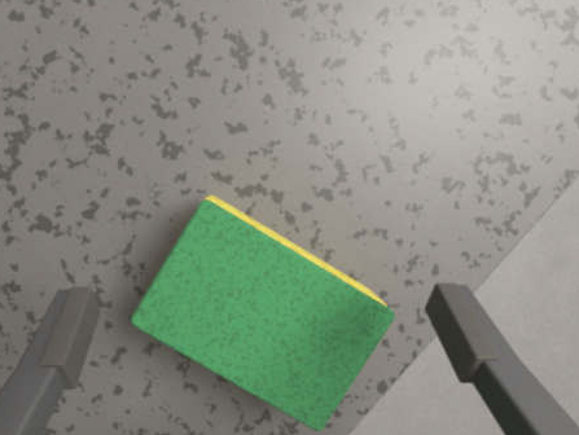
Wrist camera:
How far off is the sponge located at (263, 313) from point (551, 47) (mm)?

Approximately 179 millimeters.

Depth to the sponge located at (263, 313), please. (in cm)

Approximately 16.0 centimeters.

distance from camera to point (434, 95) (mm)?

Approximately 190 millimeters.

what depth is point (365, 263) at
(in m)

Approximately 0.196 meters.

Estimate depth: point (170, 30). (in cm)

Approximately 17.0 centimeters.

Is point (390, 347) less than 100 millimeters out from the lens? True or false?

False.

